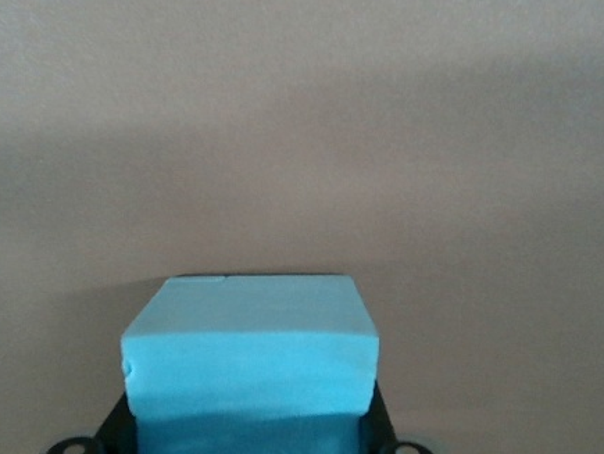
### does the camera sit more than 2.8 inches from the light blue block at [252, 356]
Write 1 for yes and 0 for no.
1

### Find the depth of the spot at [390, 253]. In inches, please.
about 7.2 inches

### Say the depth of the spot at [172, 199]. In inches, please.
about 6.7 inches

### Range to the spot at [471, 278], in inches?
about 7.4 inches

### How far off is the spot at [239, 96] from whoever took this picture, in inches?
about 6.4 inches

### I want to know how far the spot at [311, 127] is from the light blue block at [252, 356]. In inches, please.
about 3.0 inches

